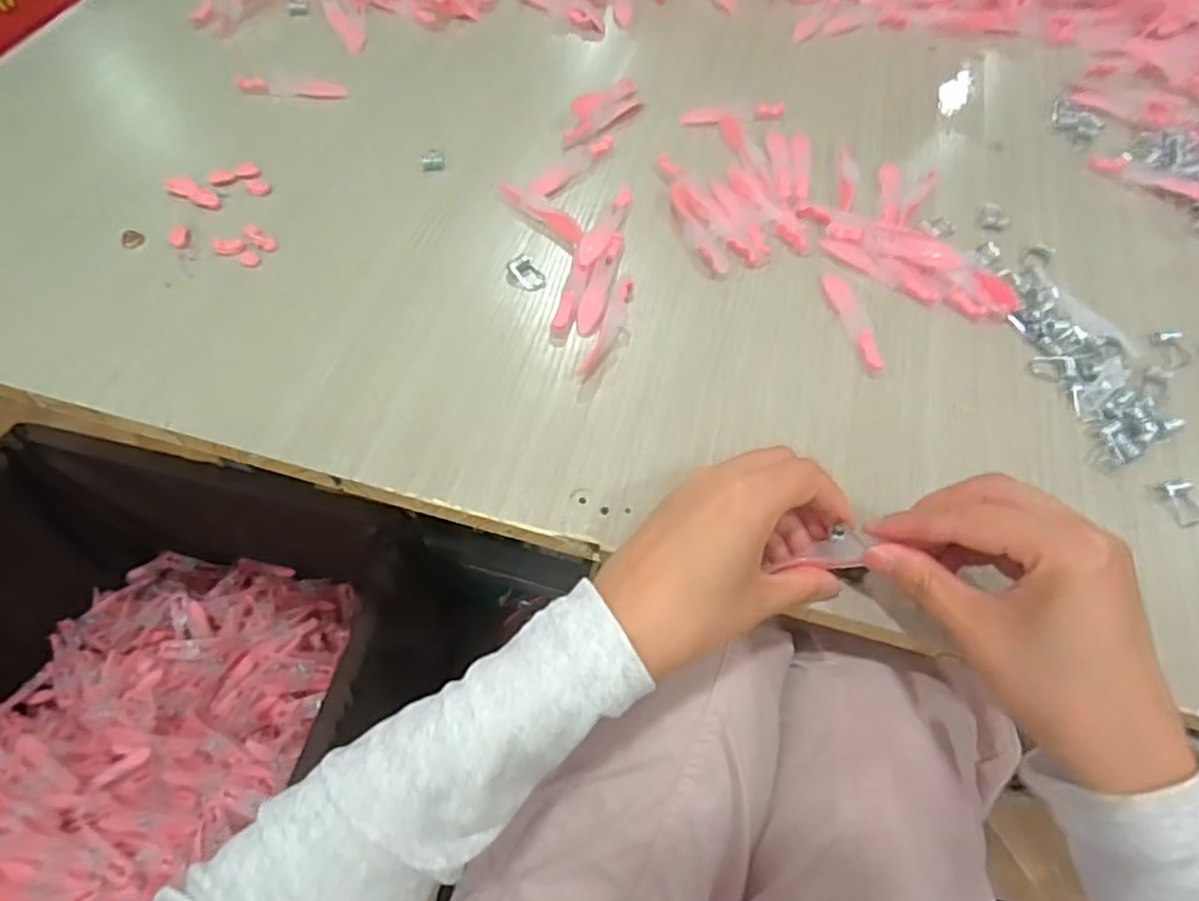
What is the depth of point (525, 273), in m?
0.40
